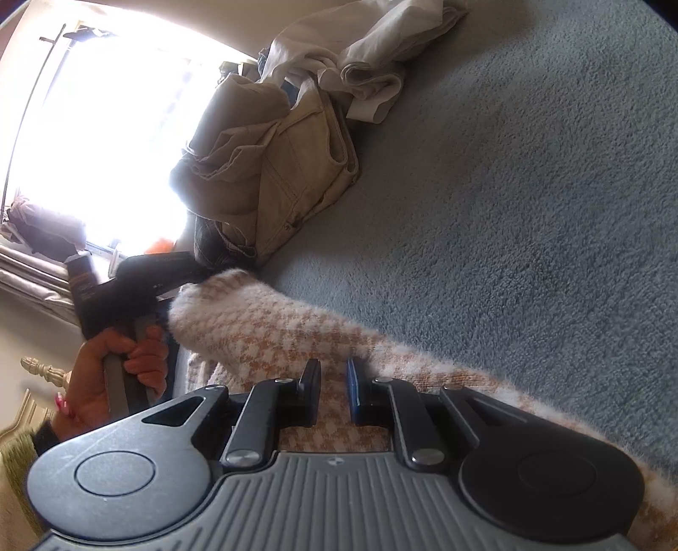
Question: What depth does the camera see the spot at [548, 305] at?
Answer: 9.3 centimeters

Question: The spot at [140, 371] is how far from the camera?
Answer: 25.7 centimeters

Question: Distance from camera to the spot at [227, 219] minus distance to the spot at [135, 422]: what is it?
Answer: 27.9 centimeters

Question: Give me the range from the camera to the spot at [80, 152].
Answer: 163.6 centimeters

